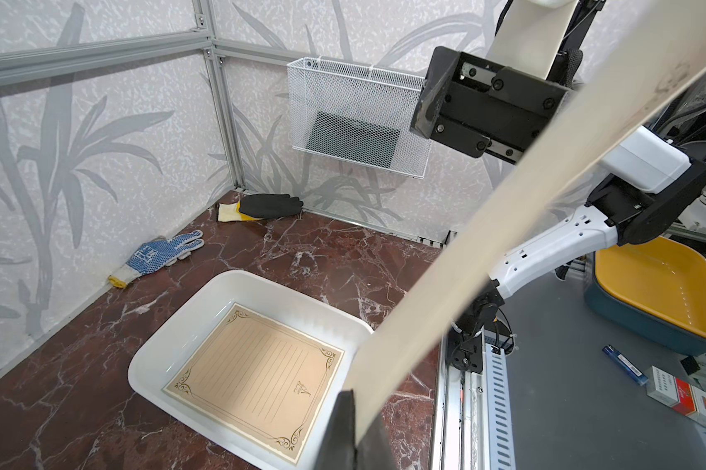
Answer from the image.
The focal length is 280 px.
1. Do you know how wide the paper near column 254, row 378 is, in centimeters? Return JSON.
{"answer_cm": 25.0}
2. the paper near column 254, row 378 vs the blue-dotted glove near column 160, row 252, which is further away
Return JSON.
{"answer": "blue-dotted glove"}
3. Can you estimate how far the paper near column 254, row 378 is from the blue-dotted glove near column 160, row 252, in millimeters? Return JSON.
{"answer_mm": 395}
